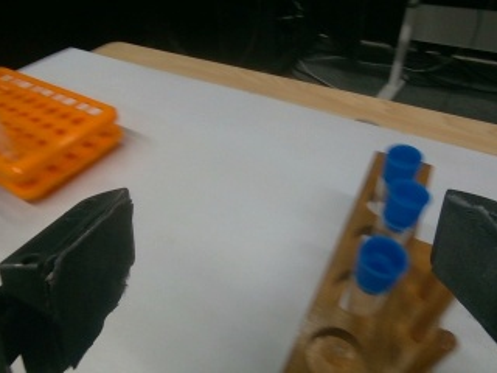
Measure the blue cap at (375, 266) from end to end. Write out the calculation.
Real size ≈ 2.0 cm
Opposite edges: (360, 286), (395, 243)
Size in pixels = √((395 − 360)² + (286 − 243)²) = 55 px
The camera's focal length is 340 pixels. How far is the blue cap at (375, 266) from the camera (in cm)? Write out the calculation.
Depth = focal length × real size ÷ size in pixels = 340 × 2.0 ÷ 55 = 12.4 cm
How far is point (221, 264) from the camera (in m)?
0.26
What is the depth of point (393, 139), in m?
0.36
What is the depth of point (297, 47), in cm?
186.9
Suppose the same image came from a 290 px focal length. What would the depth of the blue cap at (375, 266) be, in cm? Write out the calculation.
Depth = focal length × real size ÷ size in pixels = 290 × 2.0 ÷ 55 = 10.5 cm
